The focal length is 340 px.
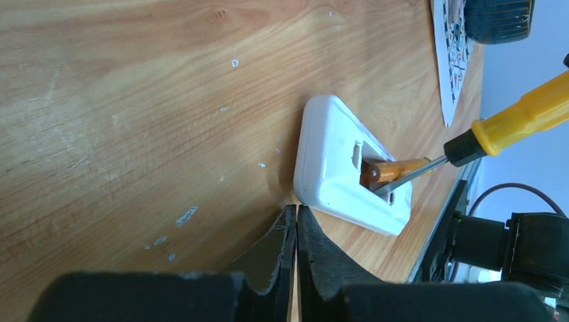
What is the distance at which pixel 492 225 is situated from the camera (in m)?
0.40

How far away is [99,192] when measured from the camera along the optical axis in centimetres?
8.6

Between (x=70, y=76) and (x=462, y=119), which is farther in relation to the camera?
(x=462, y=119)

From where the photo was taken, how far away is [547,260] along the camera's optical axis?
33.4 cm

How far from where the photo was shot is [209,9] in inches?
4.20

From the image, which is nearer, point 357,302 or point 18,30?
point 357,302

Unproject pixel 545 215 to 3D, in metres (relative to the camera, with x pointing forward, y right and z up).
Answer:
(0.358, 0.291, -0.060)

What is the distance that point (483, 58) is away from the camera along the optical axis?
53.2 centimetres

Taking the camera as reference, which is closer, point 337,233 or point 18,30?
point 18,30

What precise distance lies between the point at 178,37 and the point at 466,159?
13.4 centimetres

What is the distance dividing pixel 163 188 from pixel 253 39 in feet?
0.20

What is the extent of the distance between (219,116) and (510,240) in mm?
406

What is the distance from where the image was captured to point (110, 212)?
0.09m

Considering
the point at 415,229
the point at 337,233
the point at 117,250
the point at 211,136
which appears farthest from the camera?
the point at 415,229

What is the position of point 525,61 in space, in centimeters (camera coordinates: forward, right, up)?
(54.8, 40.5, 16.6)

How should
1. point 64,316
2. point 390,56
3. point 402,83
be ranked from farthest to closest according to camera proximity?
point 402,83
point 390,56
point 64,316

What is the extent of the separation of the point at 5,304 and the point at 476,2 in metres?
0.46

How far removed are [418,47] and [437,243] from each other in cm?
23.3

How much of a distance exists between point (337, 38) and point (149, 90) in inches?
4.23

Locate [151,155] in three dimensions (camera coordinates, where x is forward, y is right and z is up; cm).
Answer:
(9.6, -3.8, 0.2)

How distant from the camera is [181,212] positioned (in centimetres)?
10.7

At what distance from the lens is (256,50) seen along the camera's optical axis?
125 mm

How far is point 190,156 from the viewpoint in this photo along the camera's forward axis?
0.352ft
